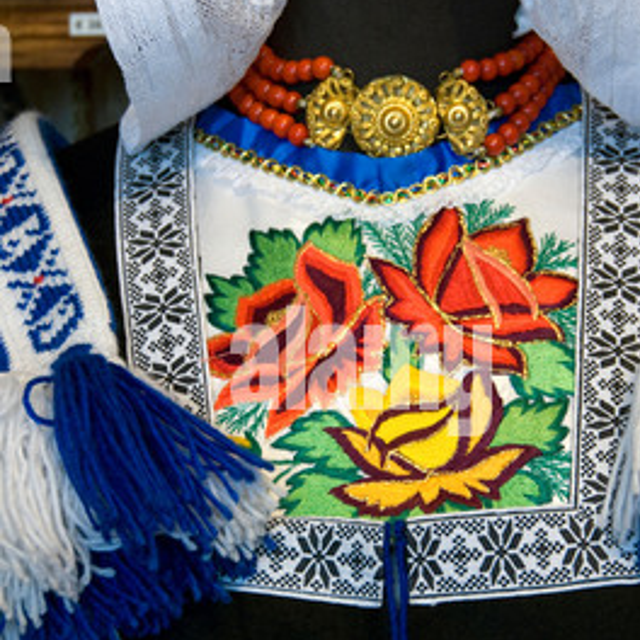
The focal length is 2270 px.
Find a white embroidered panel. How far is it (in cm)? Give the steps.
Position in the image: (410, 355)
Edge pixels: (124, 272), (624, 413)
Apparent size = sqrt((624 - 124)^2 + (413 - 272)^2) = 520 px
Real size: about 24.1 cm
Distance from the camera = focal length * real size / apparent size = 2270 * 24.1 / 520 = 105.2 cm
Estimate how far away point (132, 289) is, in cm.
106.6
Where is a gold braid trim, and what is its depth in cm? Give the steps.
Position in the image: (398, 192)
Edge pixels: (209, 149), (578, 120)
Apparent size = sqrt((578 - 209)^2 + (149 - 120)^2) = 370 px
Real size: about 17.4 cm
Distance from the camera = focal length * real size / apparent size = 2270 * 17.4 / 370 = 106.8 cm
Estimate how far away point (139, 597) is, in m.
1.02
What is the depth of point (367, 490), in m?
1.03
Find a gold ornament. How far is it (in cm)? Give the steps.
Position in the image: (393, 117)
Edge pixels: (352, 124), (437, 112)
Apparent size = sqrt((437 - 352)^2 + (124 - 112)^2) = 86 px
Real size: about 4.0 cm
Distance from the camera = focal length * real size / apparent size = 2270 * 4.0 / 86 = 105.6 cm
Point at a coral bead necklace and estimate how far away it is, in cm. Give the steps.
Position in the image: (401, 103)
Edge pixels: (233, 105), (549, 98)
Apparent size = sqrt((549 - 233)^2 + (105 - 98)^2) = 316 px
Real size: about 14.8 cm
Distance from the camera = focal length * real size / apparent size = 2270 * 14.8 / 316 = 106.3 cm
